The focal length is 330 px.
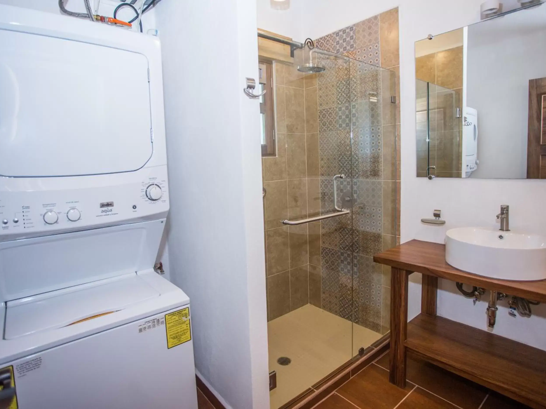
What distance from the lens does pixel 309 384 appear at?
1761 mm

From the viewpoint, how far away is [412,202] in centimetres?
201

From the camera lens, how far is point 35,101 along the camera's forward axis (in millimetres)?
1147

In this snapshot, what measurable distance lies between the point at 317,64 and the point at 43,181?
1612 millimetres

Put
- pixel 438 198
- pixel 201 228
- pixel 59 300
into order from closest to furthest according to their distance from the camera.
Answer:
pixel 59 300
pixel 201 228
pixel 438 198

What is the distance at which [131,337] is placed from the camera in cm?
118

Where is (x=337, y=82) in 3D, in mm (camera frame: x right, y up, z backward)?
(402, 767, -2050)

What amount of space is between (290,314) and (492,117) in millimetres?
1691

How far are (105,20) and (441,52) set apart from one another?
1.71 metres

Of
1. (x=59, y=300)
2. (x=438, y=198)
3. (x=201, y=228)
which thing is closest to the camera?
(x=59, y=300)

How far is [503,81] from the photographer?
1.62 meters

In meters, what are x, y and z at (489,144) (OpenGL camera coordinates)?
(1.10, 0.31, -1.70)

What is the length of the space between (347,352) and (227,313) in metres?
0.95

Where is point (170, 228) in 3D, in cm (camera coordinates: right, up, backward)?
(-60, -14, -189)

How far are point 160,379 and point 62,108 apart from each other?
3.61 feet

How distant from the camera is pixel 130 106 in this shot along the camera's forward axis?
1353 mm

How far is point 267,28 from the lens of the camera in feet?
7.53

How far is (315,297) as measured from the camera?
2.32m

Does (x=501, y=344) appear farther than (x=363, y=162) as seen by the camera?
No

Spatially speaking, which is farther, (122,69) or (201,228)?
(201,228)

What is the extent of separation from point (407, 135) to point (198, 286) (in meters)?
1.49

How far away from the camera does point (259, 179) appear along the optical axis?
1323 mm

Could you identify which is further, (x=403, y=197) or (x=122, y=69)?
(x=403, y=197)
